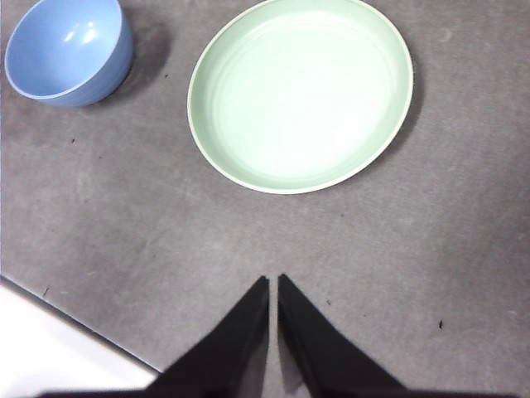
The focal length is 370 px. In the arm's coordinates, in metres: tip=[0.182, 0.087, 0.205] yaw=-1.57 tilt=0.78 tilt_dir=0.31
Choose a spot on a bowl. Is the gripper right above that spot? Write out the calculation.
Bowl: pixel (70, 50)
Spot straight below the gripper: (338, 319)
Offset right in the picture ≈ -0.287 m
Offset up in the picture ≈ 0.294 m
Picture right, in the arm's axes = (cos(yaw), sin(yaw)) = (cos(-1.57), sin(-1.57)) = (0.001, -1.000)
Picture up, in the arm's axes = (-sin(yaw), cos(yaw)) = (1.000, 0.001)
Move = offset right × picture right + offset up × picture up = -0.287 × (0.001, -1.000) + 0.294 × (1.000, 0.001) = (0.294, 0.287) m
Target = tip + move = (0.182, 0.087) + (0.294, 0.287) = (0.476, 0.374) m
Length of the move = √(0.294² + 0.287²) = 0.411 m
Lined up (within 0.02 m)? 0.411 ≥ 0.02, so no
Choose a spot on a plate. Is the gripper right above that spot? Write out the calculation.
Plate: pixel (300, 93)
Spot straight below the gripper: (338, 319)
Offset right in the picture ≈ -0.025 m
Offset up in the picture ≈ 0.207 m
Picture right, in the arm's axes = (cos(yaw), sin(yaw)) = (cos(-1.57), sin(-1.57)) = (0.001, -1.000)
Picture up, in the arm's axes = (-sin(yaw), cos(yaw)) = (1.000, 0.001)
Move = offset right × picture right + offset up × picture up = -0.025 × (0.001, -1.000) + 0.207 × (1.000, 0.001) = (0.207, 0.025) m
Target = tip + move = (0.182, 0.087) + (0.207, 0.025) = (0.389, 0.112) m
Length of the move = √(0.207² + 0.025²) = 0.209 m
Lined up (within 0.02 m)? 0.209 ≥ 0.02, so no
